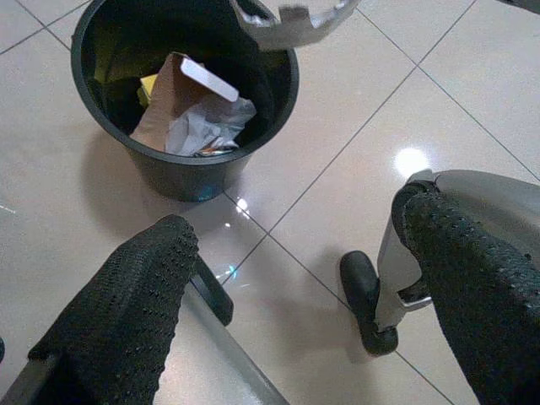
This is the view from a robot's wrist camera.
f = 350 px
Relative to the camera, pixel (364, 273) sits at a depth of 61.5 cm.
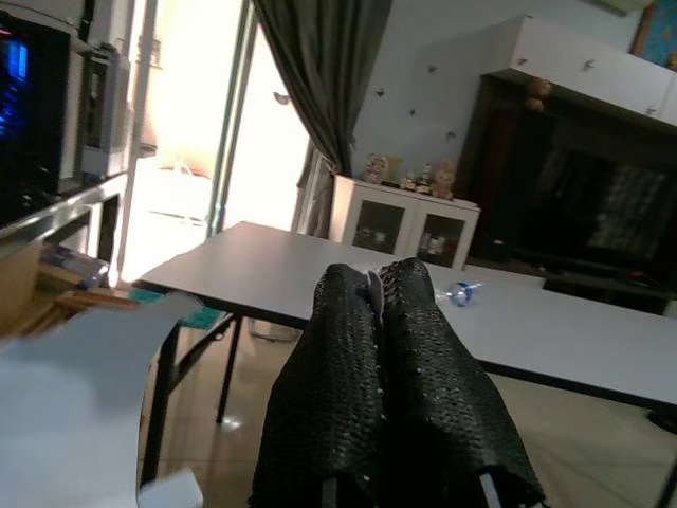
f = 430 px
Relative to the camera, pixel (218, 265) sits at a depth of 86.3 cm.
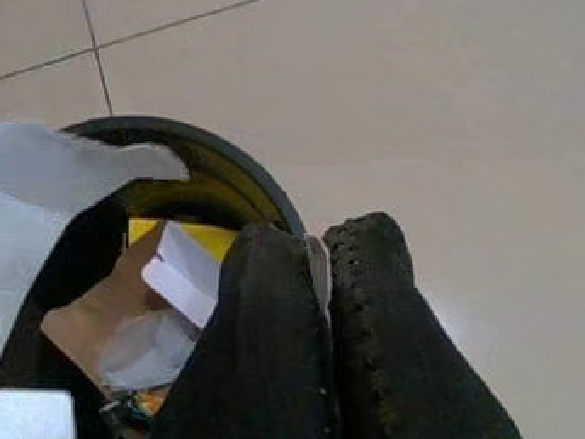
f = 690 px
Relative to the camera, pixel (118, 276) sits at a depth of 55.4 cm.
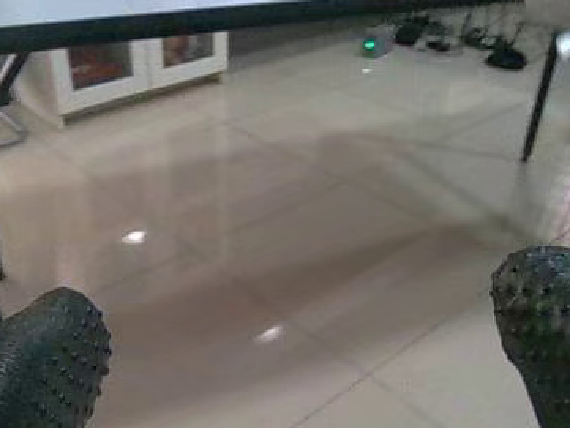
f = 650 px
Relative to the camera, pixel (87, 19) sits at a depth of 65.6 cm.
